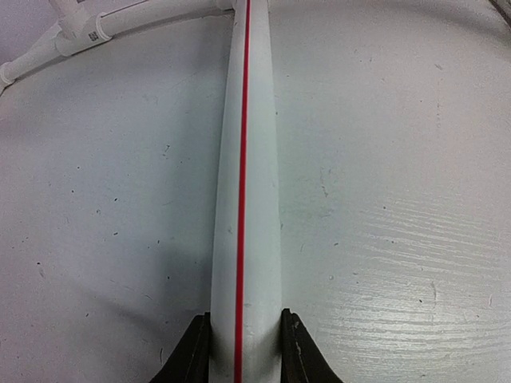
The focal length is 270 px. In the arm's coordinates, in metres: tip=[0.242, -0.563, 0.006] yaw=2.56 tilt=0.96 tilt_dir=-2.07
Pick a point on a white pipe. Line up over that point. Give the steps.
White pipe: at (261, 305)
Going straight down, the gripper lands at: (249, 323)
Error right in the picture ≈ 0.006 m
Error up in the picture ≈ 0.006 m
Picture right, in the arm's axes = (cos(yaw), sin(yaw)) = (cos(2.56), sin(2.56)) = (-0.836, 0.549)
Picture up, in the arm's axes = (-sin(yaw), cos(yaw)) = (-0.549, -0.836)
Move = error right × picture right + error up × picture up = 0.006 × (-0.836, 0.549) + 0.006 × (-0.549, -0.836) = (-0.008, -0.002) m
Goal = tip + move = (0.242, -0.563) + (-0.008, -0.002) = (0.234, -0.565) m
Distance to move = √((-0.008)² + (-0.002)²) = 0.008 m
Lined up already (within 0.02 m)? 0.008 < 0.02, so yes
